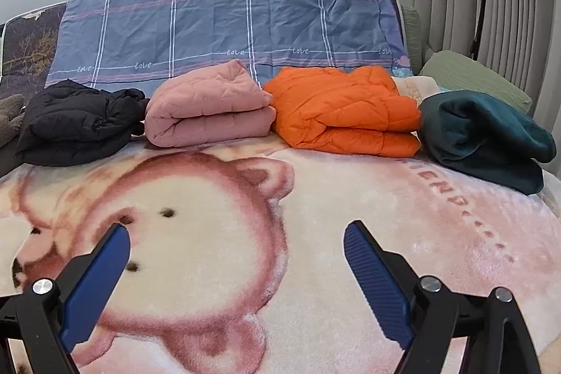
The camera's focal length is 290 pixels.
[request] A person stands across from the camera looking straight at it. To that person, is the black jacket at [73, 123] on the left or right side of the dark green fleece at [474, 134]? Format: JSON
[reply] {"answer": "right"}
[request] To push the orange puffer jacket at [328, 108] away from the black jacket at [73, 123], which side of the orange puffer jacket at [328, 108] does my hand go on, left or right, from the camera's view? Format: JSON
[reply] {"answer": "left"}
